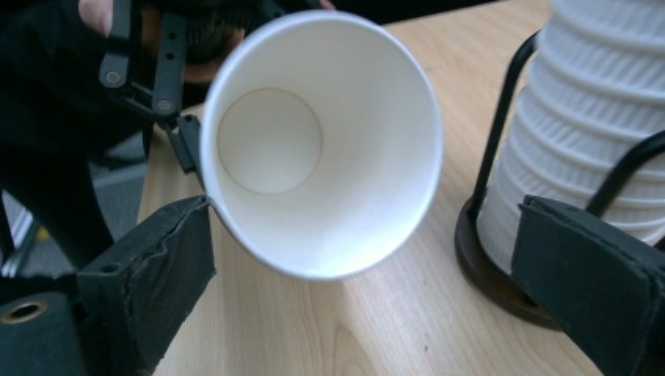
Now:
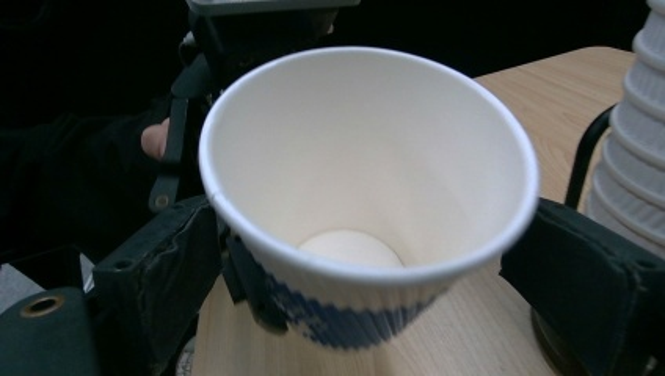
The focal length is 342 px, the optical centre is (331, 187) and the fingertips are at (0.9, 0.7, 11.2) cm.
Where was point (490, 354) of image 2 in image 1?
[415, 270]
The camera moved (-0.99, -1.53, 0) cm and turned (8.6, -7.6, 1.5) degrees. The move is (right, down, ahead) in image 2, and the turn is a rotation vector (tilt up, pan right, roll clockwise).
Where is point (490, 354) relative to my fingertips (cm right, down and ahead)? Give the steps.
In image 1: (415, 270)
Lens distortion: small
Without the rotation = (415, 270) rotated by (-8.6, 7.6, -1.5) degrees = (474, 329)
Shift in y = 329 - 354 = -25 px
Pixels from centre = 329 - 187 = 142 px
Depth = (focal length * move down - pixels from centre * move ahead) / shift = (342 * (-1.53) - 142 * 0) / (-25) = (-523.26 - 0) / (-25) = -523.26 / (-25) = 20.9 cm
Right of the camera = (x - centre x) * depth / focal length = (490 - 331) * 20.9 / 342 = 9.7 cm
Down from the camera = (y - centre y) * depth / focal length = (354 - 187) * 20.9 / 342 = 10.2 cm
Offset = (right, down, depth) - fingertips = (9.7, 10.2, 20.9) - (0.9, 0.7, 11.2) = (8.8, 9.5, 9.7) cm
Is that point where the fingertips would close? no
